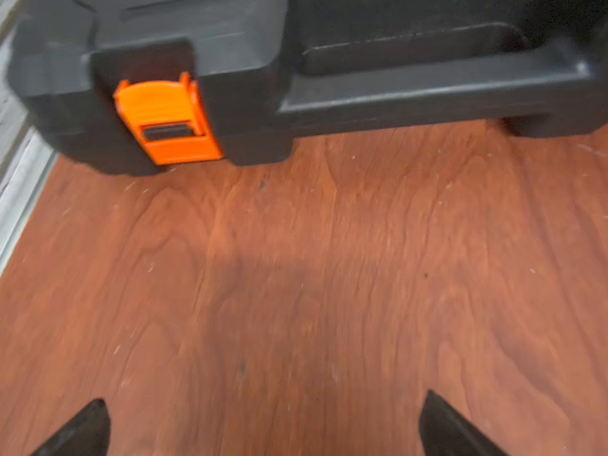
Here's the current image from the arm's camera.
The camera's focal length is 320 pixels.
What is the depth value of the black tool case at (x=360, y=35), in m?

Roughly 0.170 metres.

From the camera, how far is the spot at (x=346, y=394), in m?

Somewhere near 0.145 metres.

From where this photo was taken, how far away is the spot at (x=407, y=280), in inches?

About 6.4 inches.

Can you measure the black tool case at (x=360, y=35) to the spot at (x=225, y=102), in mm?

Roughly 89 millimetres in a straight line.

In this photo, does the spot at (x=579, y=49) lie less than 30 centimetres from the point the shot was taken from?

yes

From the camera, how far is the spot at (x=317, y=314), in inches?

The spot at (x=317, y=314) sits about 6.2 inches away.

